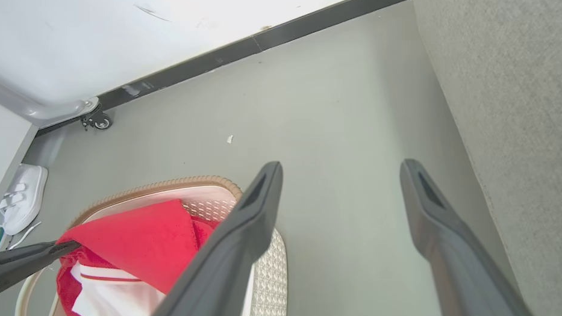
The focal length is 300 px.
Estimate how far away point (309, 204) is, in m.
0.454
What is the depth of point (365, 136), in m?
0.483
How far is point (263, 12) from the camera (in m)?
0.599
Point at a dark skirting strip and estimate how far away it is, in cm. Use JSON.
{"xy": [276, 38], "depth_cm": 65.3}
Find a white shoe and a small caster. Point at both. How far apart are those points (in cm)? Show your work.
White shoe: at (20, 197), depth ≈ 64.3 cm
Small caster: at (99, 123), depth ≈ 71.0 cm
Difference in the image plane ≈ 22.2 cm
Depth difference = 71.0 − 64.3 = 6.7 cm
Distance = √(difference in the image plane² + depth difference²) = √(22.2² + 6.7²) = 23.2 cm
